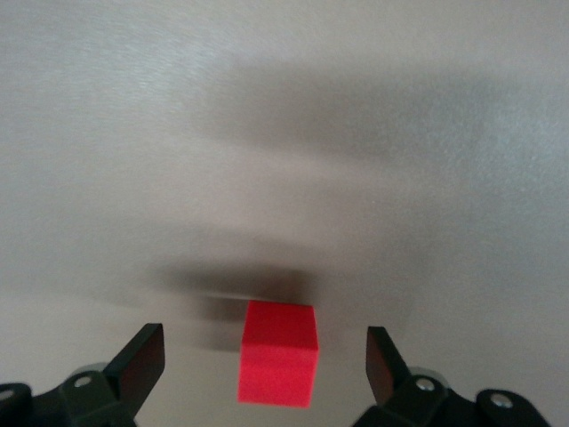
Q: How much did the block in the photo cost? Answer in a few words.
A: Can't tell from the photo.
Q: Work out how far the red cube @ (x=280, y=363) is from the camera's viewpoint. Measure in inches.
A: 5.9 in
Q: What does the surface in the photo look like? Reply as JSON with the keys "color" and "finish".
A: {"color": "light grey", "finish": "smooth with a slight sheen"}
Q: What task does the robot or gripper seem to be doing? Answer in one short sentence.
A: It seems to be lining up its open jaws to pick up a red block.
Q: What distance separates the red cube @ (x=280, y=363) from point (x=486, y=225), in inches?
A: 4.6 in
